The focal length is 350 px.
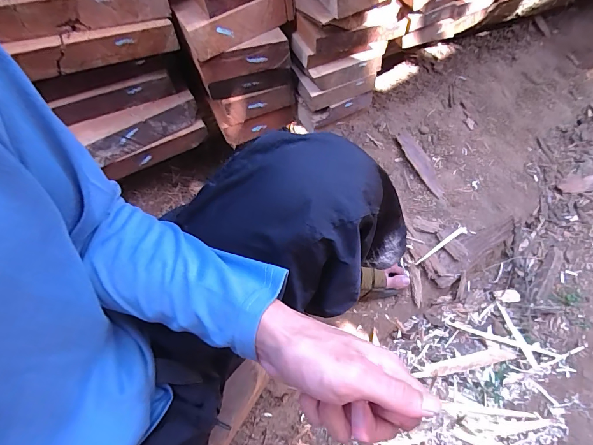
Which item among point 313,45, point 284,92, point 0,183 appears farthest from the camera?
point 284,92

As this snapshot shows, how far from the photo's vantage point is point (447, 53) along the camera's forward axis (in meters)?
0.986

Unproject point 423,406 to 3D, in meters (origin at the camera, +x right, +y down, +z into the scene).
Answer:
(0.082, 0.119, 0.222)

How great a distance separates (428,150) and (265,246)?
2.357 feet

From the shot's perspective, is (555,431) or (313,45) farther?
(555,431)

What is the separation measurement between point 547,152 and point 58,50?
110.5 cm

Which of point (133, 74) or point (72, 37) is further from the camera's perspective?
point (133, 74)

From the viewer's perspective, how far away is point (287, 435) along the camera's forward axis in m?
0.708

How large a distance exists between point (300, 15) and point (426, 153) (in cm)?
51.8

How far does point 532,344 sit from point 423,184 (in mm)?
437

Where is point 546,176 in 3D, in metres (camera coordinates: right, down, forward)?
(0.685, -0.125, 0.906)

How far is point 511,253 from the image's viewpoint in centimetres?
81.9

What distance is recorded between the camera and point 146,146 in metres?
0.564

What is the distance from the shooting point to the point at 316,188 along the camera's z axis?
0.922 ft

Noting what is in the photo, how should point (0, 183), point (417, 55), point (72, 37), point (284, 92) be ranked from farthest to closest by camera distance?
point (417, 55) → point (284, 92) → point (72, 37) → point (0, 183)

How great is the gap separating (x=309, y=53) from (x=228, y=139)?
193 millimetres

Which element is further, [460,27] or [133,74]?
[460,27]

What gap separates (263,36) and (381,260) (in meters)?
0.358

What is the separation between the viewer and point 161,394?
41.4 cm

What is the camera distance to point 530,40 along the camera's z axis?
1.010 m

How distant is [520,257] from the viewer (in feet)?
2.683

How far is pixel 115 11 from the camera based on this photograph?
1.381 ft

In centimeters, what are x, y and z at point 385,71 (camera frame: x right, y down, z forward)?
(25.0, -42.0, 96.9)
